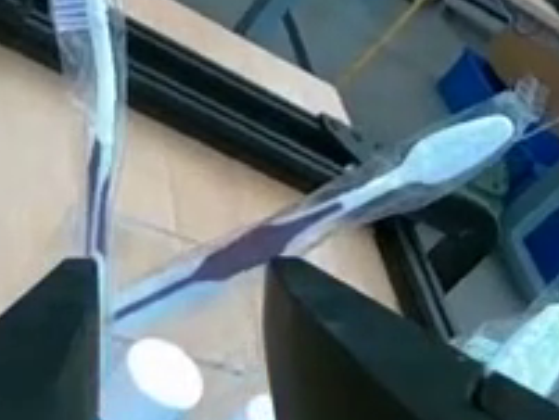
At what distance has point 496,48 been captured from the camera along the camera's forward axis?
3.797 metres

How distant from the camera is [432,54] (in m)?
4.215

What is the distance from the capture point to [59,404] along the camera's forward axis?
0.070 metres

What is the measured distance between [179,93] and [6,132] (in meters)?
0.138

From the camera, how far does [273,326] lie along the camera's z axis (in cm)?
10.5

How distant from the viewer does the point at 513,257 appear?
308.0 centimetres

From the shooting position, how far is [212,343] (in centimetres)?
42.8

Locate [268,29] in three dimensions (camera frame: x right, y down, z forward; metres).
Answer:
(-0.041, -0.545, 2.721)

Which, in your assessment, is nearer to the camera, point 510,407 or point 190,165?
point 510,407

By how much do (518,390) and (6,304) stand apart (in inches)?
12.15

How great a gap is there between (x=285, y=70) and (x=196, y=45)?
102 millimetres

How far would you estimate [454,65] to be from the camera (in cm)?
389.9

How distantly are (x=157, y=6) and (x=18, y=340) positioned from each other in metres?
0.593

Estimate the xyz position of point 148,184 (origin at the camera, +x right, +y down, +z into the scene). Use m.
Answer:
(-0.072, -0.014, 0.486)

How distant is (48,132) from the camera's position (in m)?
0.460

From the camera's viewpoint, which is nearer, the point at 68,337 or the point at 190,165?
the point at 68,337
